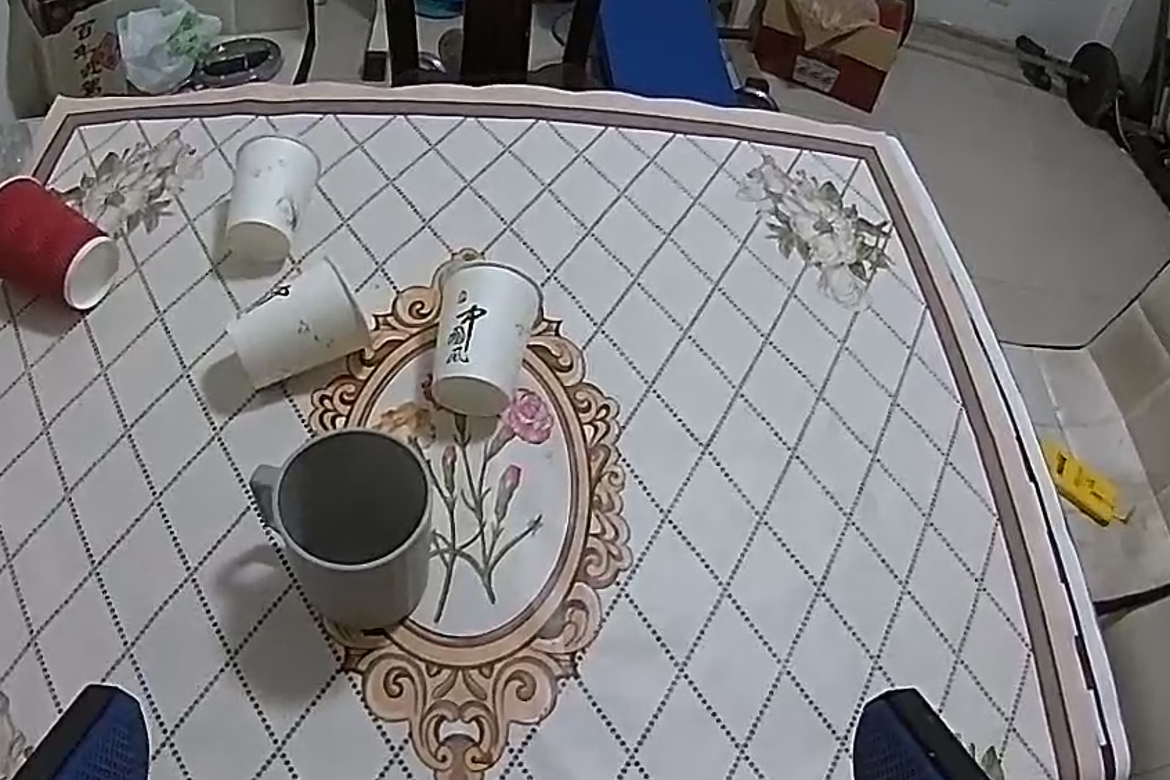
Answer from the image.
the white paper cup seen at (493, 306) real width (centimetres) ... 5.8
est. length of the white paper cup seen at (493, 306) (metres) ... 0.104
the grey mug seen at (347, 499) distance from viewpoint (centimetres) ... 47.0
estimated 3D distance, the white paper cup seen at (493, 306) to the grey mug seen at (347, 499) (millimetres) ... 172
